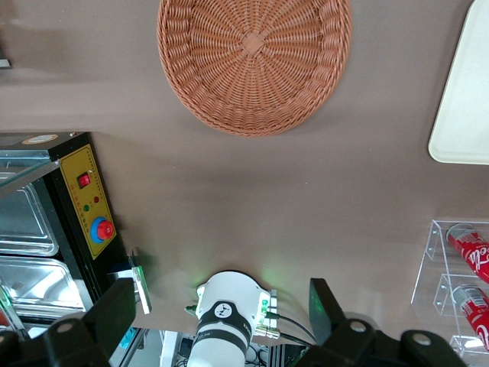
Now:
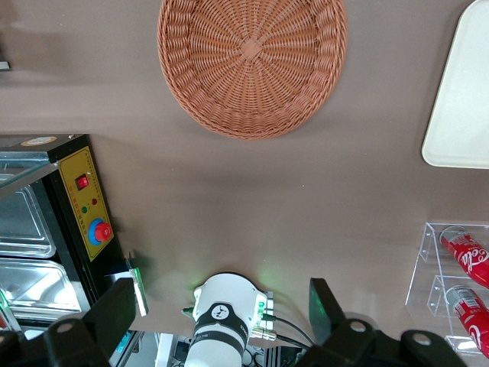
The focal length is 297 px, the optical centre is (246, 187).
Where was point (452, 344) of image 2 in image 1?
[459, 344]
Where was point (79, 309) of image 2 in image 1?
[83, 307]
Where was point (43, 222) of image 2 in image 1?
[45, 220]
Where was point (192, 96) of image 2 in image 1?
[194, 93]
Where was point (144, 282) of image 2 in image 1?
[146, 280]
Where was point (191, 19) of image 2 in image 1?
[191, 14]
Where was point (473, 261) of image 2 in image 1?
[481, 259]
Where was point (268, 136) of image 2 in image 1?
[271, 133]
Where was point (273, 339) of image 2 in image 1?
[277, 337]
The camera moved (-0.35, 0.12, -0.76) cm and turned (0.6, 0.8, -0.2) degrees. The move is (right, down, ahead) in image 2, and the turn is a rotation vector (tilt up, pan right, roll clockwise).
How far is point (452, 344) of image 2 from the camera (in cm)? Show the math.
In image 1: (459, 344)
Lens distortion: small
Corrected for the turn = (459, 344) rotated by (-0.6, -0.8, 0.2) degrees = (453, 347)
Shift in y = 347 - 344 = 3 px, too small to triangulate
Depth: about 61.0 cm
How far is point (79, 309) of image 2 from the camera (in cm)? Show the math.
In image 1: (83, 307)
Lens distortion: small
Corrected for the turn = (83, 307) rotated by (-0.6, -0.8, 0.2) degrees = (76, 311)
Shift in x = 76 - 79 = -3 px, too small to triangulate
Depth: about 69.9 cm
